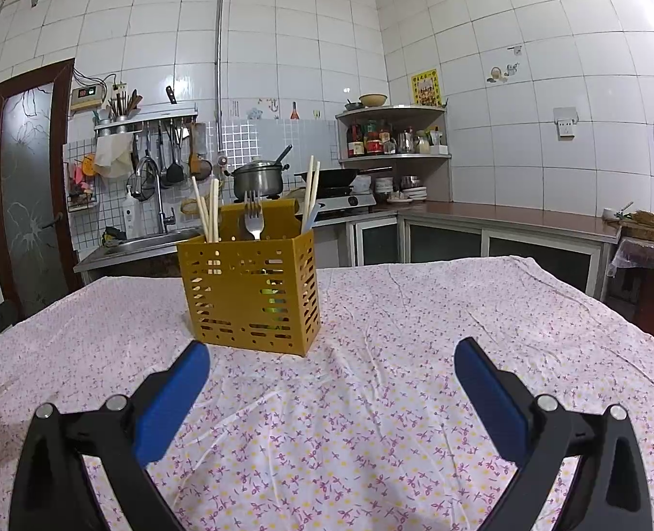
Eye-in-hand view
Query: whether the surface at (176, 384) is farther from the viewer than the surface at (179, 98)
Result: no
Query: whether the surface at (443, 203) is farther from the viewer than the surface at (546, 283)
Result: yes
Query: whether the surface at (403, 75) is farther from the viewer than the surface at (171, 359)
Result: yes
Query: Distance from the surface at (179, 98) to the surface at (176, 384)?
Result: Approximately 70.4 inches.
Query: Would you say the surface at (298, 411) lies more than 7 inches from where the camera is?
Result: yes
